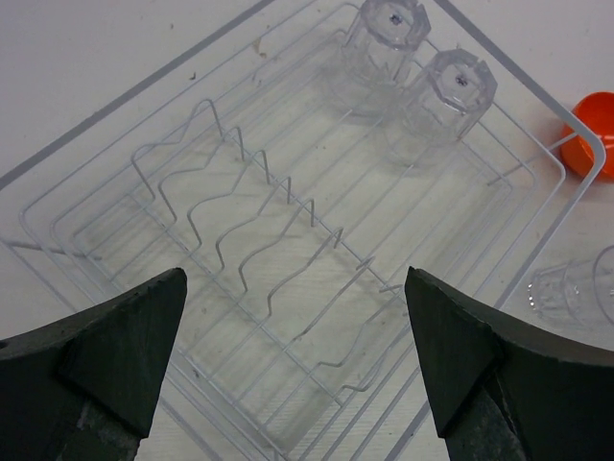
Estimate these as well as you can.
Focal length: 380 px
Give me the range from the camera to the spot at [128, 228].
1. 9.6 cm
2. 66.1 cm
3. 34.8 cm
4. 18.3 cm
3
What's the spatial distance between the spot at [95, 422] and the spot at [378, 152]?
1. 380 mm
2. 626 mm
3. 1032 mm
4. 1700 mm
1
